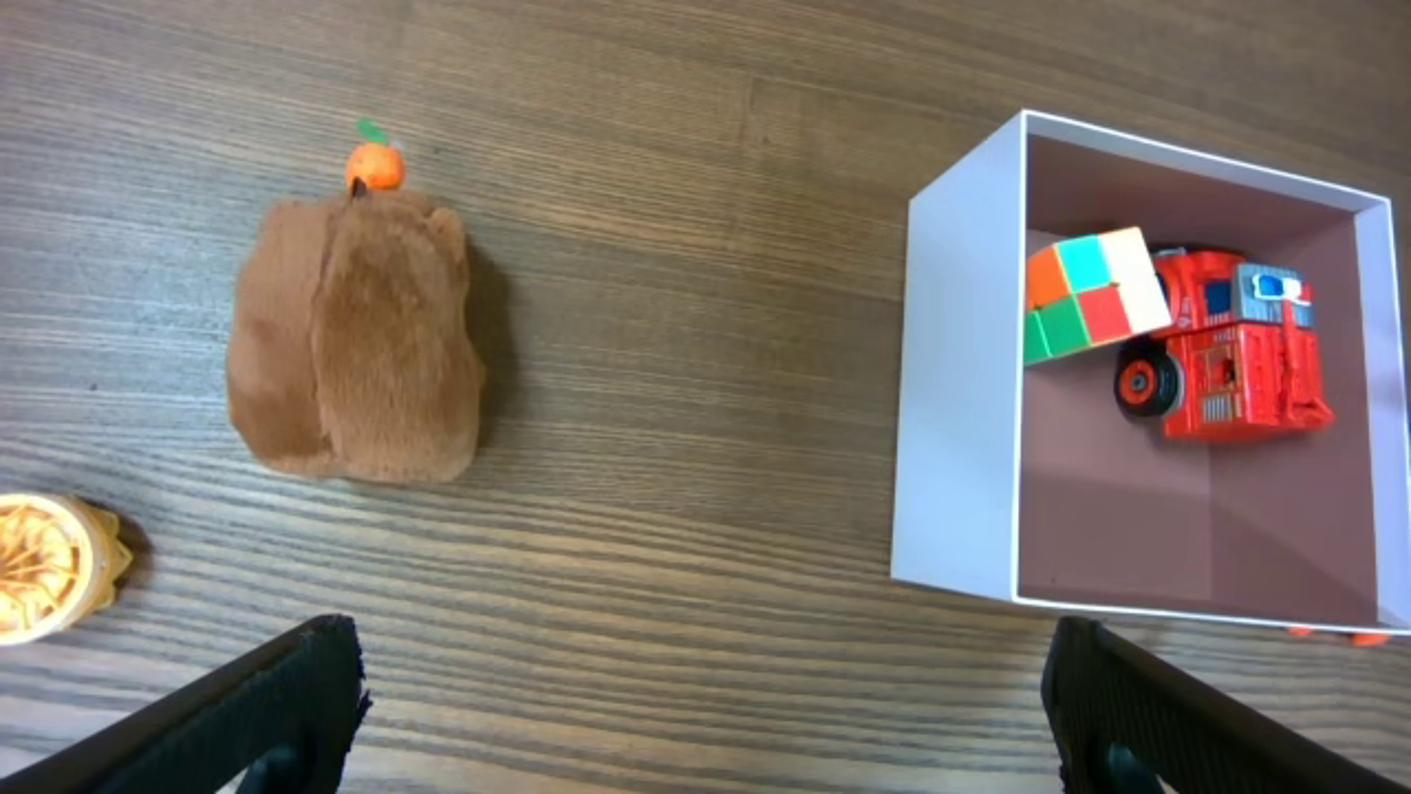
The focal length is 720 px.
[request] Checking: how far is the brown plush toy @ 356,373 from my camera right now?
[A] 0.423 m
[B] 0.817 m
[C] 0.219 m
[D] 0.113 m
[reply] [C]
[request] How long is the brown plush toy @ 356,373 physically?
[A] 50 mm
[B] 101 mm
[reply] [B]
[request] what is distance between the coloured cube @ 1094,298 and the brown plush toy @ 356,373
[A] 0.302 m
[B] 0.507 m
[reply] [A]
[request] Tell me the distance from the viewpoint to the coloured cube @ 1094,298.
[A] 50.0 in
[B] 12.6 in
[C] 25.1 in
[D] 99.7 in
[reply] [B]
